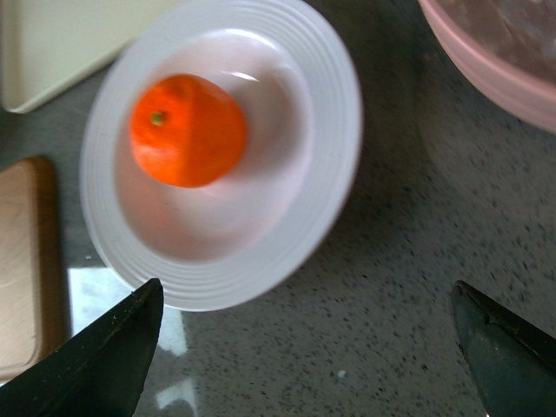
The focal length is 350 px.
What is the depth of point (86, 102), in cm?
33.7
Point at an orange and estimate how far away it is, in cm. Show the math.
Location: (188, 126)
Endpoints: (145, 91), (226, 172)
Apparent span = √((226 - 145)² + (172 - 91)²) = 115 px
Actual span ≈ 7.1 cm
Depth = focal length · actual span / apparent span = 350 · 7.1 / 115 = 21.6 cm
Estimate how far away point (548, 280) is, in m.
0.167
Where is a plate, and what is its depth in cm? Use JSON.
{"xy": [221, 242], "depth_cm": 23.4}
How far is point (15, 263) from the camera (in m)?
0.329
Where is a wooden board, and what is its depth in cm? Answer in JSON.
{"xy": [31, 310], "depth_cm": 31.6}
